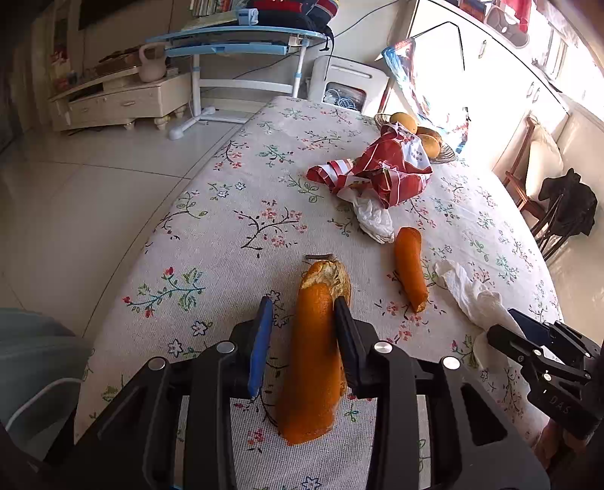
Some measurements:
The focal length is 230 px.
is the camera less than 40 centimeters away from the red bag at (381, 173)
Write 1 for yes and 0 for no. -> 1
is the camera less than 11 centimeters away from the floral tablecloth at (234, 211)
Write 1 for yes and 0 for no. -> 0
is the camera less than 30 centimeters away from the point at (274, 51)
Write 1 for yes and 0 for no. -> 0
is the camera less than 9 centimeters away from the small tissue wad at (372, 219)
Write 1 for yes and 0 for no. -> 0
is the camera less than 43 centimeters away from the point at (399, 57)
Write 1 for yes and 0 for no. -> 0
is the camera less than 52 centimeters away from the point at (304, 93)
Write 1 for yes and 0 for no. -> 0
